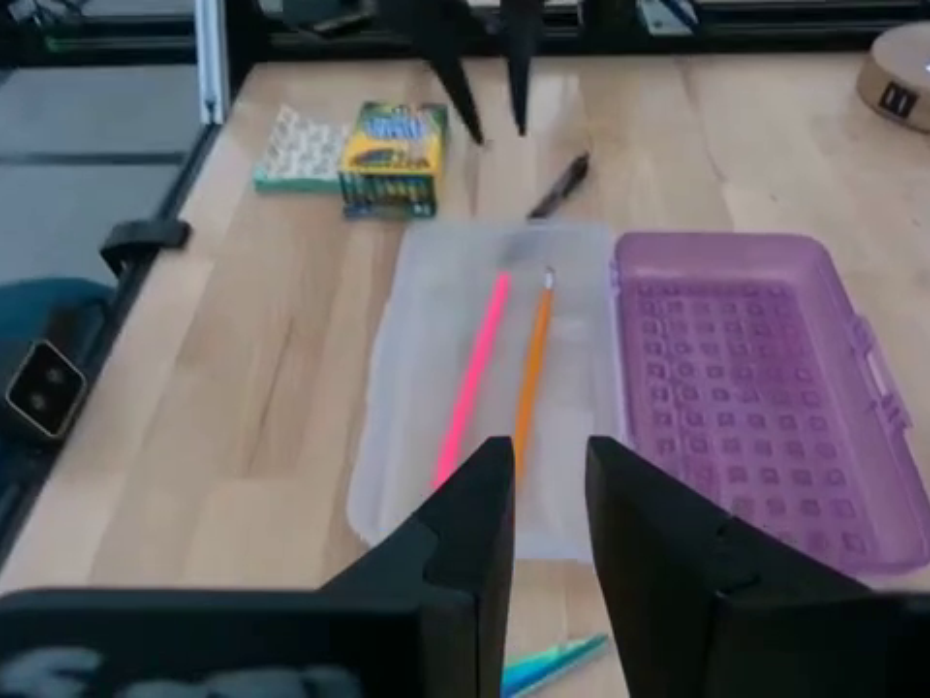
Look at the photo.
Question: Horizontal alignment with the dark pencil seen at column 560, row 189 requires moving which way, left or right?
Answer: Right.

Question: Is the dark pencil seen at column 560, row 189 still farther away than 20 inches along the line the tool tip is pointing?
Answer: No.

